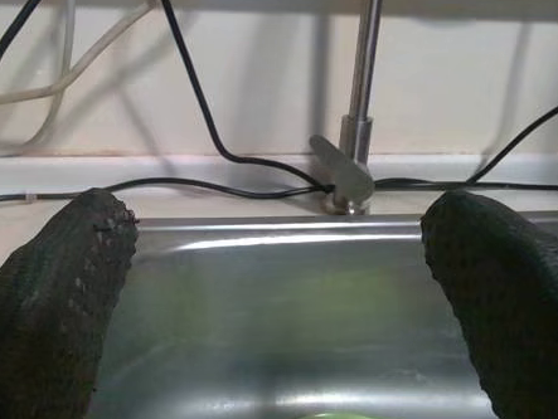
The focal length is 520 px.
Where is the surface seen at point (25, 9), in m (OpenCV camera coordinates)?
(-0.185, -0.146, 0.349)

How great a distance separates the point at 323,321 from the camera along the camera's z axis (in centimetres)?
47.7

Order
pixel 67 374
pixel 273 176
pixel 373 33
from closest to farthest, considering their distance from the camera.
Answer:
pixel 67 374
pixel 373 33
pixel 273 176

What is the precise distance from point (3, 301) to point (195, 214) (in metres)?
0.400

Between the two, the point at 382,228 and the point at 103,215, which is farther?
the point at 382,228

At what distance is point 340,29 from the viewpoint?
0.480 metres

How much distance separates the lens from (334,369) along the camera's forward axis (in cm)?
49.9

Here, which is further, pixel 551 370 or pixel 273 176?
pixel 273 176

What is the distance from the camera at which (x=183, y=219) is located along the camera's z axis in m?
0.449

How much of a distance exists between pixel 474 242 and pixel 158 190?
1.426 feet

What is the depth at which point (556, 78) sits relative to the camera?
54.4 centimetres

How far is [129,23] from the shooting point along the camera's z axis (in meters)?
0.373

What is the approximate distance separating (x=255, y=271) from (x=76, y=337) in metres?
0.374

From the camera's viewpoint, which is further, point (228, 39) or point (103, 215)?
point (228, 39)

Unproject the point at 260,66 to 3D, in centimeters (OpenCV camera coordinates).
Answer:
(-1.8, -13.8, 48.2)

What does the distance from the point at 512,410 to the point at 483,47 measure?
19.92 inches

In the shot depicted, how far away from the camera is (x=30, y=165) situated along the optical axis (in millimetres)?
473

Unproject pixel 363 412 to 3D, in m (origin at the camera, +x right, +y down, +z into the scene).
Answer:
(0.078, 0.189, 0.489)

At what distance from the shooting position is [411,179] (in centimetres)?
54.6

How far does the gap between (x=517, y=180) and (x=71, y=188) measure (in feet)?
1.535

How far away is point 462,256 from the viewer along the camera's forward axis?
0.092 m

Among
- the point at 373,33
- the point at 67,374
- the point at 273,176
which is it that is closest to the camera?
the point at 67,374

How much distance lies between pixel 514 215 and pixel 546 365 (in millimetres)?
26
